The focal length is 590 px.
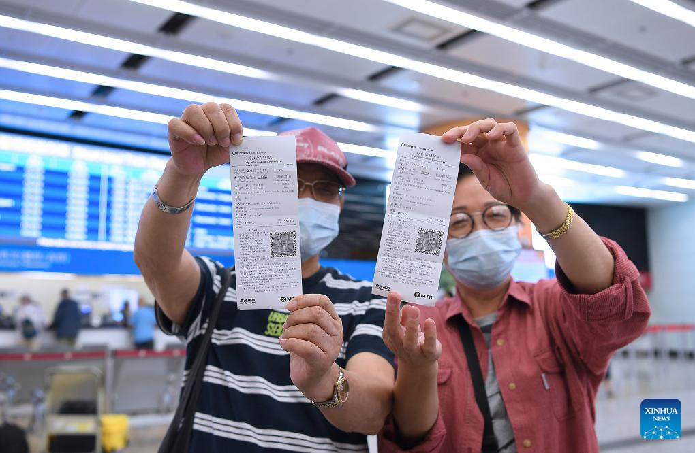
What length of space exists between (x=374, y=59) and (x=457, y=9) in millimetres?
1482

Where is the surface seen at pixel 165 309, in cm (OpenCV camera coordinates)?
(-47, 21, 151)

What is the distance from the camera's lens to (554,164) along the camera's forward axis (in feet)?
40.2

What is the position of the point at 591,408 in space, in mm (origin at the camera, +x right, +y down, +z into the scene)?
(658, 491, 1584)

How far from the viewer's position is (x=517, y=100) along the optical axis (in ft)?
27.9

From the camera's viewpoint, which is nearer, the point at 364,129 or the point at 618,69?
the point at 618,69

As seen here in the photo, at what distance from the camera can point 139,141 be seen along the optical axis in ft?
33.2

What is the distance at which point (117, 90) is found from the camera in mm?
7988

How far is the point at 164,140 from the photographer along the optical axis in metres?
9.92

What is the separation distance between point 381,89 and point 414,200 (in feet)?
23.3

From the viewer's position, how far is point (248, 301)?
118 cm

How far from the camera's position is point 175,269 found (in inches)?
57.1

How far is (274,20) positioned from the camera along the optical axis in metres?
6.00

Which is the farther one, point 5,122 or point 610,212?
point 610,212

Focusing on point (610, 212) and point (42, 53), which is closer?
point (42, 53)

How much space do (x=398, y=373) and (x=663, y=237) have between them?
19175mm

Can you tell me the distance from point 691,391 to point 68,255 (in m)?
10.1

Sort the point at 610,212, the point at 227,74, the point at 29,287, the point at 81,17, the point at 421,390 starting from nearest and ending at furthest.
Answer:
the point at 421,390, the point at 81,17, the point at 227,74, the point at 29,287, the point at 610,212

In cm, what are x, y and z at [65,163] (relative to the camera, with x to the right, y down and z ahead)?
(-439, -98, 915)

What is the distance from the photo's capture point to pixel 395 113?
8.98 metres

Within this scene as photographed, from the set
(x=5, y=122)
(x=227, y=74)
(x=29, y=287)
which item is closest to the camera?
(x=227, y=74)

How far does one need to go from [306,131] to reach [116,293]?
1122 cm

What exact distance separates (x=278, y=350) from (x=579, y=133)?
993 cm
